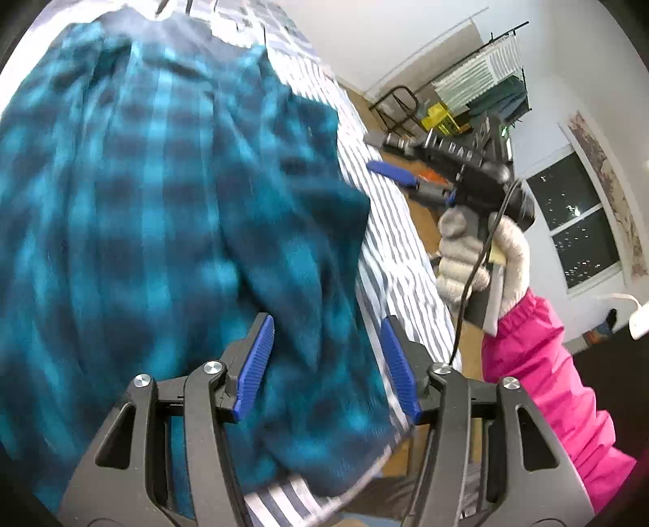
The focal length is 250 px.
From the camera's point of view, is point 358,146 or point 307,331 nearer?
point 307,331

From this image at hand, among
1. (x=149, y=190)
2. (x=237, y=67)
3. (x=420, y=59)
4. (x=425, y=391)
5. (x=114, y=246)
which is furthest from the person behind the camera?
(x=420, y=59)

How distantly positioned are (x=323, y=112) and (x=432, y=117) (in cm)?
207.9

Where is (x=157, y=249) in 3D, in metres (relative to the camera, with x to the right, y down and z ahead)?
(-0.118, -0.006, 0.147)

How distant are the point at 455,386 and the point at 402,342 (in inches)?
1.39

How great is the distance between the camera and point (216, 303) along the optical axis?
0.161 metres

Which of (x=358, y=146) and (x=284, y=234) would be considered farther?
(x=358, y=146)

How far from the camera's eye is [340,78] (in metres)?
1.669

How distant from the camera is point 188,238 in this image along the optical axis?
166 mm

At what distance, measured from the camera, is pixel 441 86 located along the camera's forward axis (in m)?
1.467

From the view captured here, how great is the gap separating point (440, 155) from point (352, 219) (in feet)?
0.387

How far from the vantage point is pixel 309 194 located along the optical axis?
24.3cm

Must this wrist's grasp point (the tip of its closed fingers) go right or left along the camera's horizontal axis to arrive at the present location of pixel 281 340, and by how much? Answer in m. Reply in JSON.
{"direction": "left", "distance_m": 0.032}

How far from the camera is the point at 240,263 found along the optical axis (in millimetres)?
182

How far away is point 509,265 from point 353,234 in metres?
0.177

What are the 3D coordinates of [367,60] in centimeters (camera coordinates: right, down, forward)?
(34.1, -159.0, 151.7)

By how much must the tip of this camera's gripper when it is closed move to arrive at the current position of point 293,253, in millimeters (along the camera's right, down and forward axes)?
(-26, -38, 69)

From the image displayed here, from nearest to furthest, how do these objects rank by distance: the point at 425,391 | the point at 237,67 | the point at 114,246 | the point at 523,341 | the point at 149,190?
the point at 425,391
the point at 114,246
the point at 149,190
the point at 523,341
the point at 237,67

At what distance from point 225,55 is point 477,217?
43.2 cm

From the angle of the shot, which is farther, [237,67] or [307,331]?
[237,67]

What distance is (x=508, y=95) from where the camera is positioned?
4.663ft

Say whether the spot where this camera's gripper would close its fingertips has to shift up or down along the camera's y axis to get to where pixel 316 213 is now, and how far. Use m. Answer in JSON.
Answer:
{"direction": "up", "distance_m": 0.080}

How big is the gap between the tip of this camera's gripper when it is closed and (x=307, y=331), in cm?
5.7

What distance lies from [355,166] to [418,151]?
7.70 inches

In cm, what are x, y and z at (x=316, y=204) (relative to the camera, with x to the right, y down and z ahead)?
(-0.9, -5.3, 24.7)

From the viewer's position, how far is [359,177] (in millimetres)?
391

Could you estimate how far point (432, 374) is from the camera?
7.8cm
